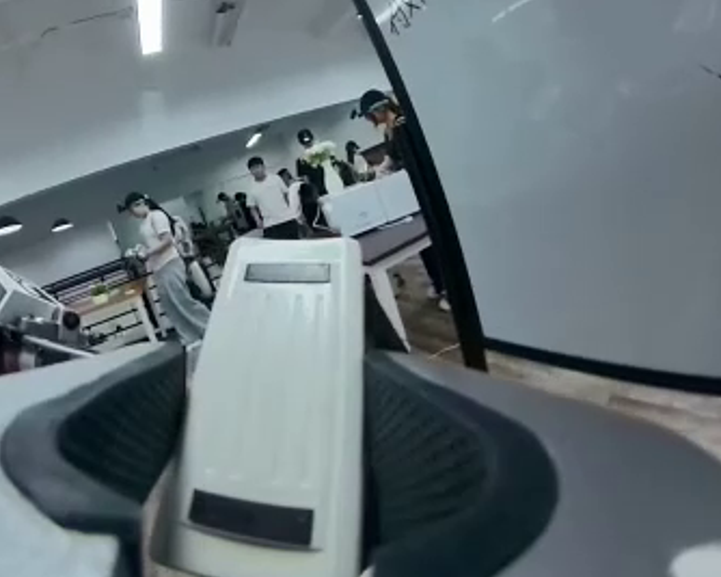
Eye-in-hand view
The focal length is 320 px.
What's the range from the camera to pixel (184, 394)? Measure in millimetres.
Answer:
93 mm
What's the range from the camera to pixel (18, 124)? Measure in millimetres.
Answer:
2247 mm
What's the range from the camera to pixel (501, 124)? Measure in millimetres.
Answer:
338 mm
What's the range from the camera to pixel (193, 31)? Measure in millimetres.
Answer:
2881 mm
